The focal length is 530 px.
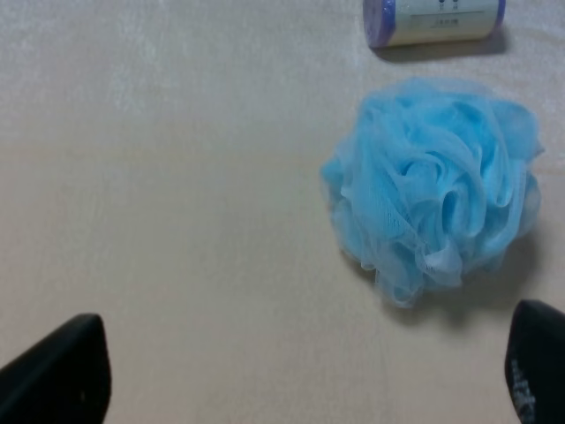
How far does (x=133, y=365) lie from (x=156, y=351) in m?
0.017

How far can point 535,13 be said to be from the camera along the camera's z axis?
0.572m

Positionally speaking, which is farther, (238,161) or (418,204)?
(238,161)

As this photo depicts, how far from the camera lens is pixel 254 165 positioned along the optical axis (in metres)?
0.465

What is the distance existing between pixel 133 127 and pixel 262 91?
5.03 inches

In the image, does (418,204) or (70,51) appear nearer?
(418,204)

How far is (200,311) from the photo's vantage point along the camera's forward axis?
1.240 ft

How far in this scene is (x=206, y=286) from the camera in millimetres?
390

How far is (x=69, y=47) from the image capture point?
21.09 inches

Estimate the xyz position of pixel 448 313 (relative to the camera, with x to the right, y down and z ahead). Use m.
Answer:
(0.115, 0.070, 0.385)

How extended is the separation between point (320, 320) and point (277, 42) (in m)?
0.323

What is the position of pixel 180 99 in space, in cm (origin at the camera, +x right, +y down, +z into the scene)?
(-10.1, -11.0, 50.9)

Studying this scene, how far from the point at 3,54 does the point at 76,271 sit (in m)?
0.266

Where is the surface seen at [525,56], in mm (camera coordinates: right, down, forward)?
(250, -166, 567)

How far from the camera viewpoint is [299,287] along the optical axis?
39.3 centimetres

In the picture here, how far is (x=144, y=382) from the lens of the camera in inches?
13.59

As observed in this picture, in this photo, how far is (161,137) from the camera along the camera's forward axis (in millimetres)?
478

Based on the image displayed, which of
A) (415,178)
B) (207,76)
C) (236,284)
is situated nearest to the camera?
(415,178)

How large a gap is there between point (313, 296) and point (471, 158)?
0.503 ft

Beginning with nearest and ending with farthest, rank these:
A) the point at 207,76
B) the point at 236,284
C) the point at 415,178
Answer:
the point at 415,178
the point at 236,284
the point at 207,76

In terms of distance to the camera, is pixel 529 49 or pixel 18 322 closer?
pixel 18 322

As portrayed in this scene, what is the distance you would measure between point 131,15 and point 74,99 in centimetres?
13.5

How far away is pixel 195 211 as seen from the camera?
431 millimetres
